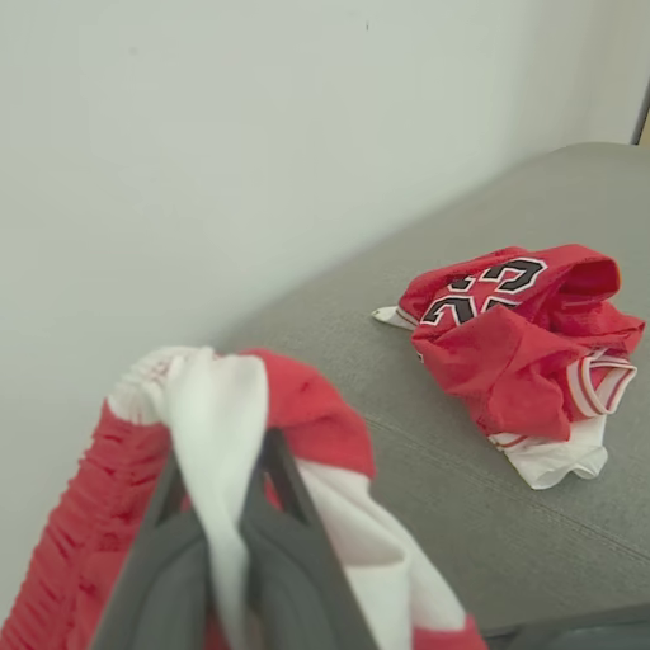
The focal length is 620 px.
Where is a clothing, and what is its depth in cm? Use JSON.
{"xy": [526, 339], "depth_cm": 45.9}
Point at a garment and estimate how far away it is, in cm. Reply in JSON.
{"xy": [205, 425], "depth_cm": 8.9}
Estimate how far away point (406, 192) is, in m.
0.955
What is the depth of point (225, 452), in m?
0.085
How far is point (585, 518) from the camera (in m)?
0.456
